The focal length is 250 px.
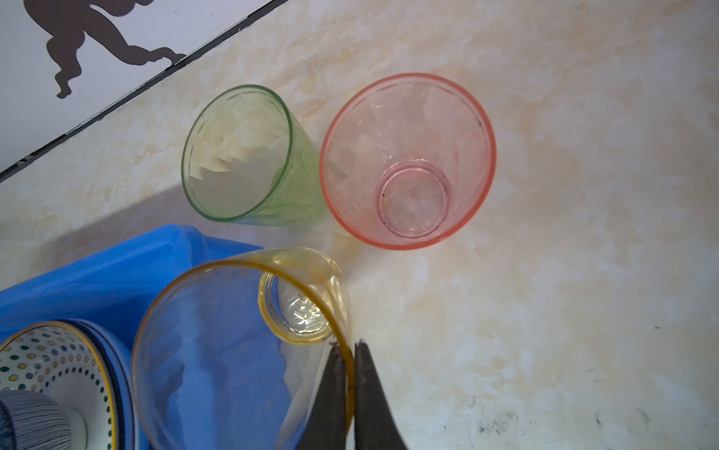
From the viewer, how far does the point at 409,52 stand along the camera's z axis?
231mm

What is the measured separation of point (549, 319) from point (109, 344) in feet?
1.141

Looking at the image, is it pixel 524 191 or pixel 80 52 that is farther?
pixel 80 52

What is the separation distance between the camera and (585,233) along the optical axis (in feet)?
0.547

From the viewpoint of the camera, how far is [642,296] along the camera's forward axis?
15.3 centimetres

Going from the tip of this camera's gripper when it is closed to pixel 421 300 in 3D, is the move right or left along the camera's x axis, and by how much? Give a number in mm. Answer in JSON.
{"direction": "right", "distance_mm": 56}

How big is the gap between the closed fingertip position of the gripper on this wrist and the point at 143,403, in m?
0.088

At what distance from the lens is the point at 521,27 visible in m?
0.203

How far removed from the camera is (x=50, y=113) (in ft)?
1.261

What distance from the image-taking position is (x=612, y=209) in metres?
0.165

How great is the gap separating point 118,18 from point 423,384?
49.4 cm

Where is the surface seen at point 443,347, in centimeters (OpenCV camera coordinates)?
(6.8, 9.0, 18.0)

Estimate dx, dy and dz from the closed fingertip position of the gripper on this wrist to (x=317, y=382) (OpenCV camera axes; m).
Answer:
(-0.015, 0.032, 0.037)

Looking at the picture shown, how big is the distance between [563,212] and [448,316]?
103mm

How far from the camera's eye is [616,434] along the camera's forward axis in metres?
0.146

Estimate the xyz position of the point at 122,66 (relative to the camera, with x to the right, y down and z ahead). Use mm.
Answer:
(-318, -193, 352)

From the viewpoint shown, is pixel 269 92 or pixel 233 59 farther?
pixel 233 59

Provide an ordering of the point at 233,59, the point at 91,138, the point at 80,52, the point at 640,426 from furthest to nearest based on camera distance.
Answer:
the point at 91,138
the point at 80,52
the point at 233,59
the point at 640,426

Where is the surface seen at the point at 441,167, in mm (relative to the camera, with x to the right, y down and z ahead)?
(74, -34, 200)

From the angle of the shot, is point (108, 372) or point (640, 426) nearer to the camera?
point (640, 426)

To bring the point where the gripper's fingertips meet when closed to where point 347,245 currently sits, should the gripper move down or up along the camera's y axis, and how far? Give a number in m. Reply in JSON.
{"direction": "up", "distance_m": 0.025}

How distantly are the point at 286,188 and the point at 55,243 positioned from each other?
42.0 centimetres

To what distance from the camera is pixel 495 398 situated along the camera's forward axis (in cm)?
16.6

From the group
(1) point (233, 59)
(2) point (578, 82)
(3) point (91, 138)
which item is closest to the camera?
(2) point (578, 82)

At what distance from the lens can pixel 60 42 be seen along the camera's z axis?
31.4 centimetres

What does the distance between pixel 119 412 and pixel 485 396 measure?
271 mm
